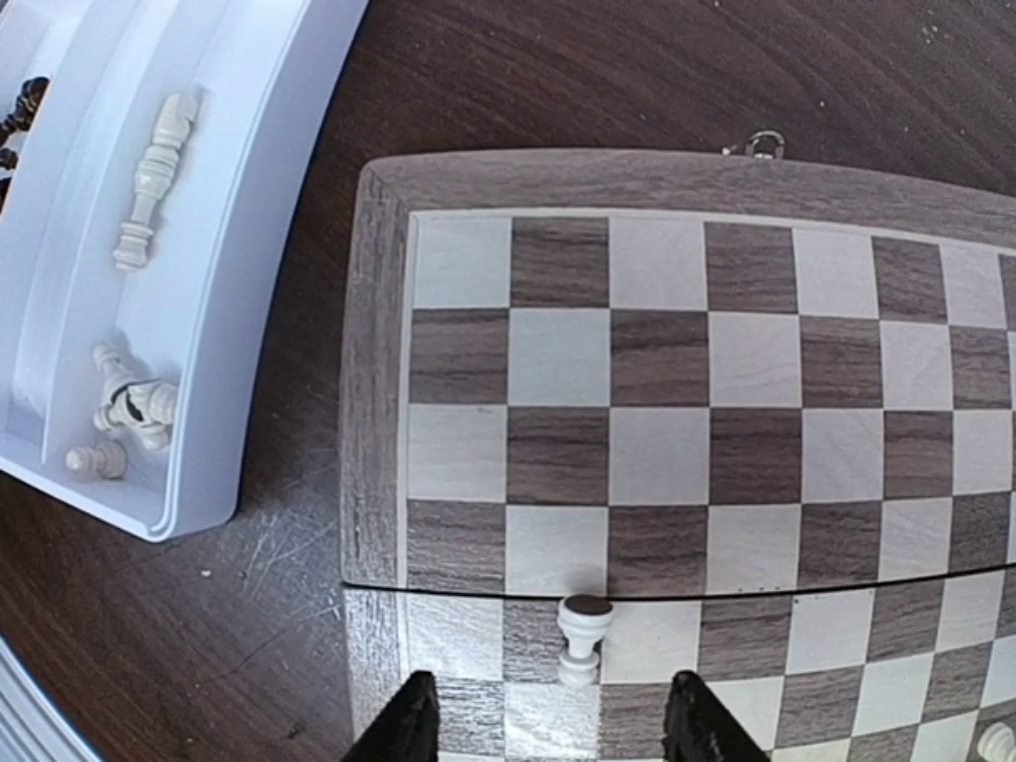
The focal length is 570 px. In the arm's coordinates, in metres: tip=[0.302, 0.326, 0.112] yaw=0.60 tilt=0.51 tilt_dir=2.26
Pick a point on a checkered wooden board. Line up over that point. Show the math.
Checkered wooden board: at (660, 406)
Where the gripper would land: (564, 613)
Error right in the picture: about 0.029 m
Error up in the picture: about 0.059 m
Picture right, in the arm's axes = (cos(yaw), sin(yaw)) = (cos(0.60), sin(0.60)) = (0.825, 0.565)
Picture up, in the arm's axes = (-sin(yaw), cos(yaw)) = (-0.565, 0.825)
Move = error right * picture right + error up * picture up = 0.029 * (0.825, 0.565) + 0.059 * (-0.565, 0.825) = (-0.009, 0.065) m
Goal = tip + move = (0.302, 0.326) + (-0.009, 0.065) = (0.293, 0.391) m
Distance to move = sqrt((-0.009)^2 + 0.065^2) = 0.066 m
Lined up to begin with (within 0.02 m)? 0.066 >= 0.02, so no
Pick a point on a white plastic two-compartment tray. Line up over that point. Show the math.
White plastic two-compartment tray: at (258, 62)
Where the gripper would land: (564, 613)
Error right in the picture: about -0.134 m
Error up in the picture: about 0.220 m
Picture right, in the arm's axes = (cos(yaw), sin(yaw)) = (cos(0.60), sin(0.60)) = (0.825, 0.565)
Picture up, in the arm's axes = (-sin(yaw), cos(yaw)) = (-0.565, 0.825)
Move = error right * picture right + error up * picture up = -0.134 * (0.825, 0.565) + 0.220 * (-0.565, 0.825) = (-0.235, 0.106) m
Goal = tip + move = (0.302, 0.326) + (-0.235, 0.106) = (0.067, 0.432) m
Distance to move = sqrt((-0.235)^2 + 0.106^2) = 0.258 m
Lined up to begin with (within 0.02 m)? 0.258 >= 0.02, so no
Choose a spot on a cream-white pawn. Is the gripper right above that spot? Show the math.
Cream-white pawn: at (87, 461)
Where the gripper would land: (564, 613)
Error right in the picture: about -0.189 m
Error up in the picture: about 0.041 m
Picture right, in the arm's axes = (cos(yaw), sin(yaw)) = (cos(0.60), sin(0.60)) = (0.825, 0.565)
Picture up, in the arm's axes = (-sin(yaw), cos(yaw)) = (-0.565, 0.825)
Move = error right * picture right + error up * picture up = -0.189 * (0.825, 0.565) + 0.041 * (-0.565, 0.825) = (-0.179, -0.073) m
Goal = tip + move = (0.302, 0.326) + (-0.179, -0.073) = (0.123, 0.253) m
Distance to move = sqrt((-0.179)^2 + (-0.073)^2) = 0.193 m
Lined up (within 0.02 m)? 0.193 >= 0.02, so no
